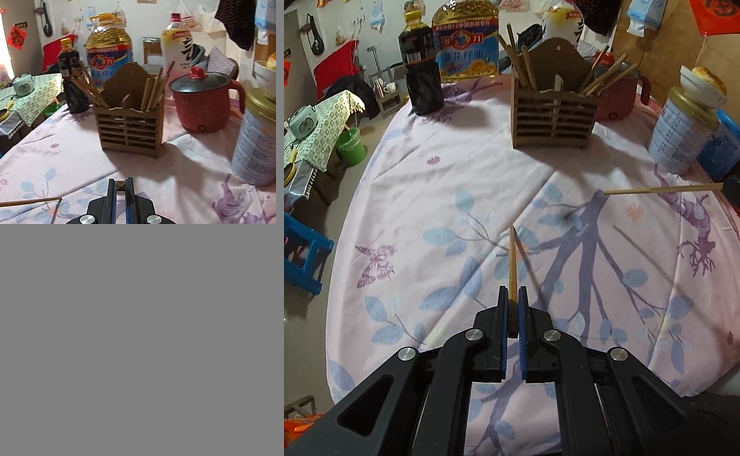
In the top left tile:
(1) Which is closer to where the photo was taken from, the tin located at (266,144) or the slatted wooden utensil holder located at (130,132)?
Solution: The tin, it seems.
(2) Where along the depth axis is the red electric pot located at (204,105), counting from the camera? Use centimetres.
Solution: Maybe 42.2 cm.
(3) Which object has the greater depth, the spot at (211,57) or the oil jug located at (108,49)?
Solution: The spot at (211,57), it's more distant.
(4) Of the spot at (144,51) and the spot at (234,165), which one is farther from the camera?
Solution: Farther: the spot at (144,51)
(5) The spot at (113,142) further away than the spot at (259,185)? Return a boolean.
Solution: true
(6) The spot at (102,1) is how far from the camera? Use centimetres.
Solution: About 237.1 cm.
